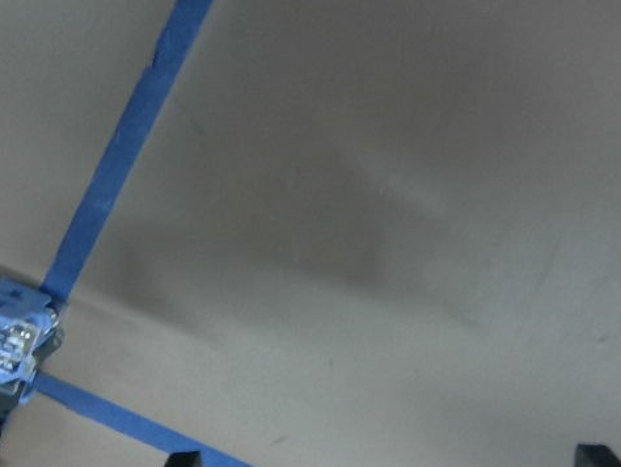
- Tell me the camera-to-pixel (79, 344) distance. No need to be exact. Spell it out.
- two hundred twenty-one millimetres
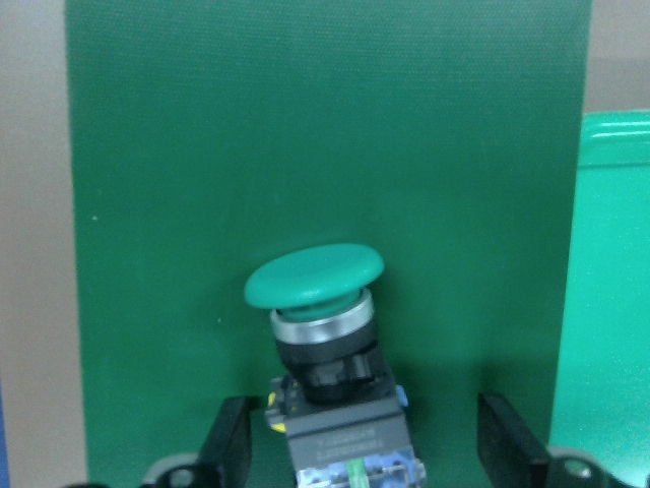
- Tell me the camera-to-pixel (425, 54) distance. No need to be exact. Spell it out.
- one hundred thirty-five millimetres
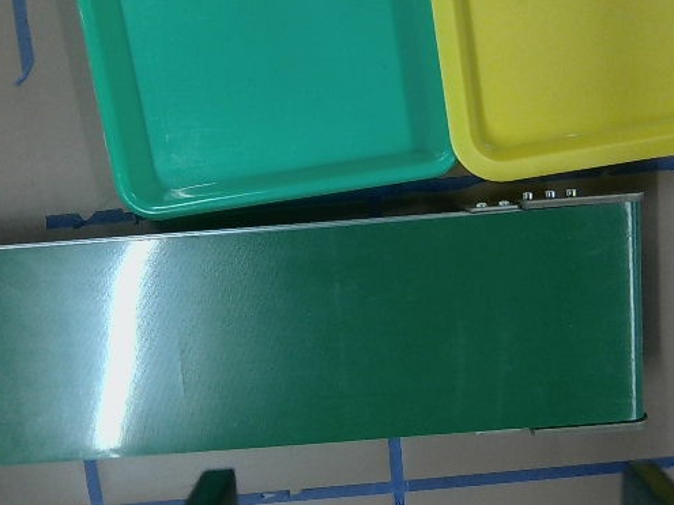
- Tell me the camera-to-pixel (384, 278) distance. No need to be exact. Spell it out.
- four hundred twelve millimetres
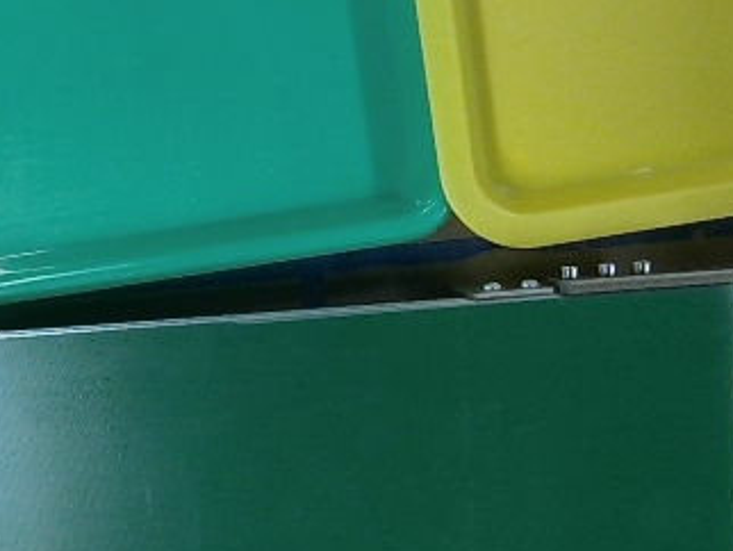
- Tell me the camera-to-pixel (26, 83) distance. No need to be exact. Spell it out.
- four hundred sixty-seven millimetres
